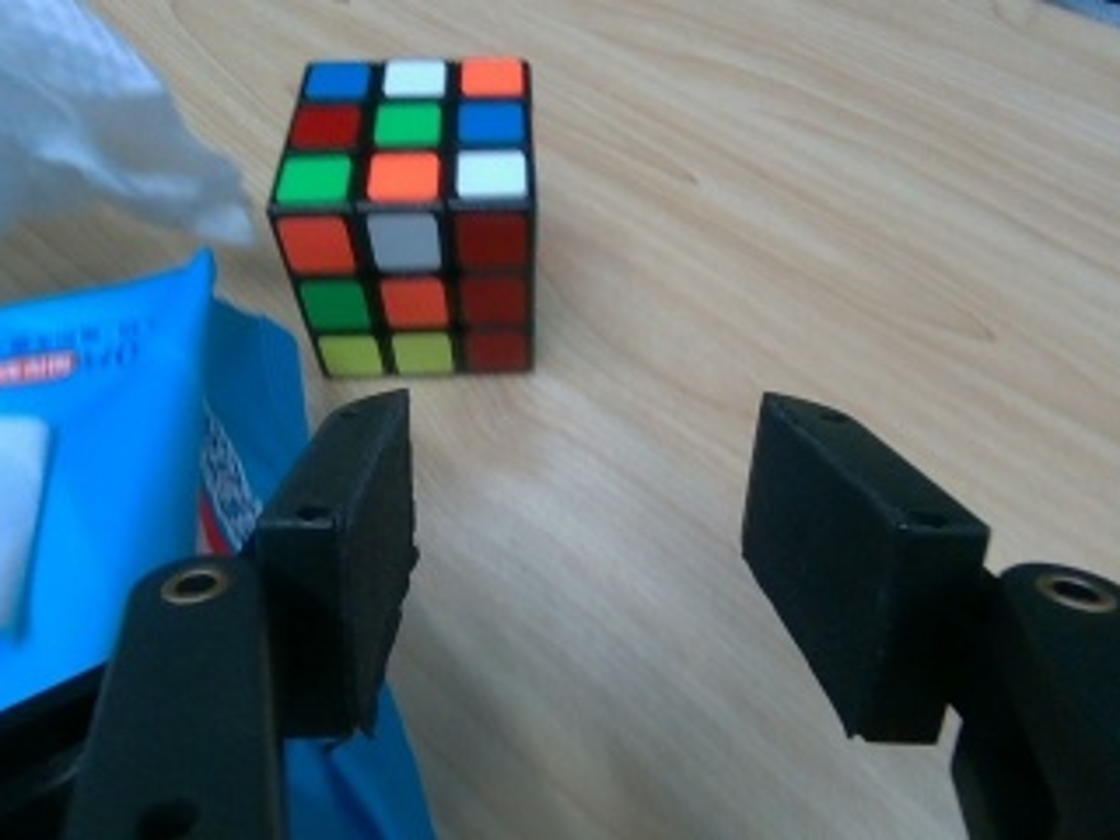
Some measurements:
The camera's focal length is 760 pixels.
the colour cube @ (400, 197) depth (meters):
0.154
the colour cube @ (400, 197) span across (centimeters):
5.4
